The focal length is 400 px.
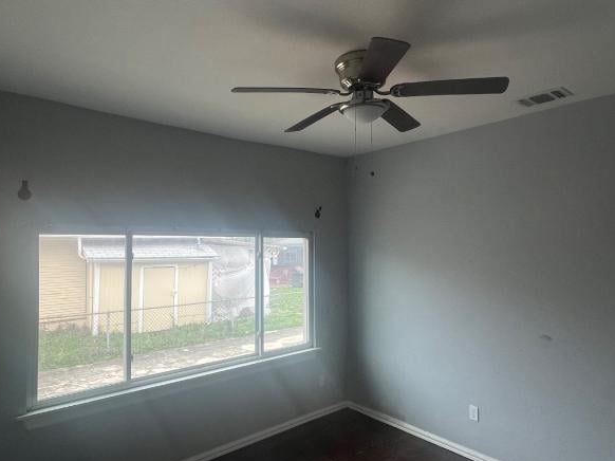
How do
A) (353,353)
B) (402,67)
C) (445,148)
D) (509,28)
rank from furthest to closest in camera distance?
(353,353)
(445,148)
(402,67)
(509,28)

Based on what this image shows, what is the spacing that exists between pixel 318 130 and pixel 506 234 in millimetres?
1705

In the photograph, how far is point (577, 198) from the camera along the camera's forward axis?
9.08 ft

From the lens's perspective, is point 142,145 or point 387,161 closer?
point 142,145

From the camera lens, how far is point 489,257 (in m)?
3.23

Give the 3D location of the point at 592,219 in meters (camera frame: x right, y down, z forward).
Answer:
(1.89, -0.07, 2.69)

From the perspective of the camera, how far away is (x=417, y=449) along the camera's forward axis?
3384 mm

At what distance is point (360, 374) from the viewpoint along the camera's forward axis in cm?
421

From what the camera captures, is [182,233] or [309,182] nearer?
[182,233]

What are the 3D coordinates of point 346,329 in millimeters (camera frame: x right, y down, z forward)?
(418, 1072, 4372)

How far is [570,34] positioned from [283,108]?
1677mm

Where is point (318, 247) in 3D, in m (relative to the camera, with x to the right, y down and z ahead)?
(0.11, 0.18, 4.18)

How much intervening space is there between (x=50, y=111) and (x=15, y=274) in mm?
1082

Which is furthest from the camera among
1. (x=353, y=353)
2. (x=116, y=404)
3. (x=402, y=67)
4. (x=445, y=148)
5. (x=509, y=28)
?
(x=353, y=353)

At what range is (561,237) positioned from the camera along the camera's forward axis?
2835 mm

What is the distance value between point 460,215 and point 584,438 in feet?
5.83

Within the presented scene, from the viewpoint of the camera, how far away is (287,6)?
1660mm

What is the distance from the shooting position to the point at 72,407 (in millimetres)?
2611

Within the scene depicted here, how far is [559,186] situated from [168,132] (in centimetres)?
293

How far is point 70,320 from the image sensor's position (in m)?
2.74

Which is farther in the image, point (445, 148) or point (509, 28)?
point (445, 148)

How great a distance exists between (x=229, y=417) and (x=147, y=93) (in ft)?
8.57

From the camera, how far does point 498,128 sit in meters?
3.19
